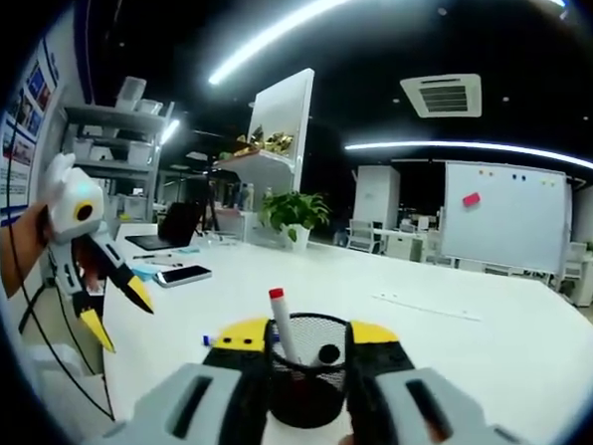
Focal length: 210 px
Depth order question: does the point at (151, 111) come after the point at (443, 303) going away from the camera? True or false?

true

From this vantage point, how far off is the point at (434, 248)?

2.70 meters

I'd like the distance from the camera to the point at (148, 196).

1.87 meters

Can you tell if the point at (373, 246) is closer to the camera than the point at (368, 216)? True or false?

true

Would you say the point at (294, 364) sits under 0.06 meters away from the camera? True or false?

false

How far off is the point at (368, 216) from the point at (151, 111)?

5.58 meters

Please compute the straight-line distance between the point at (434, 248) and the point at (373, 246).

1.02 meters

